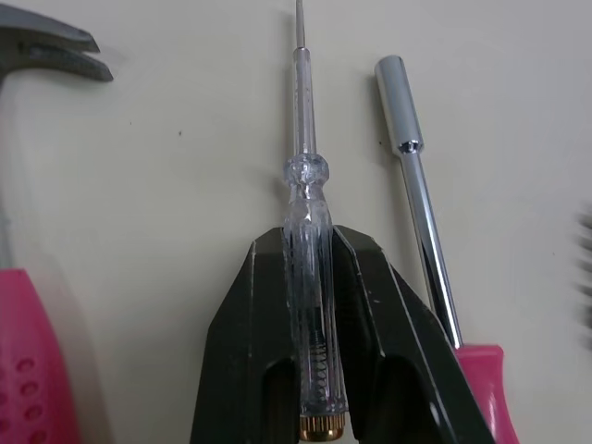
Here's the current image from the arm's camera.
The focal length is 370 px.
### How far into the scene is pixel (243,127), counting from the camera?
Depth: 11.6 centimetres.

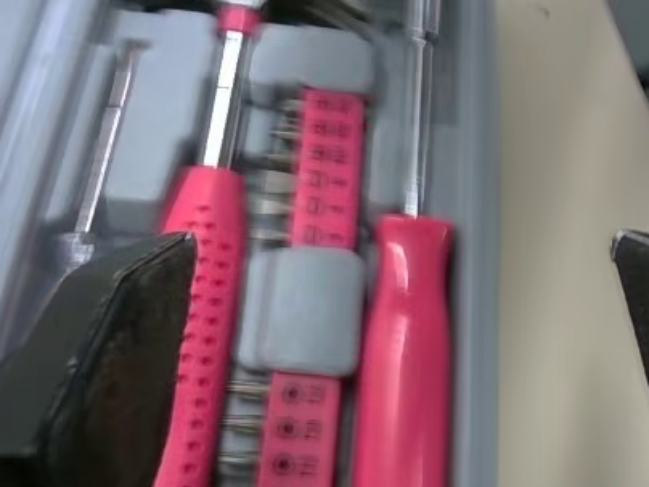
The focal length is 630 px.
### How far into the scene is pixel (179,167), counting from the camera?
Depth: 15.5 centimetres.

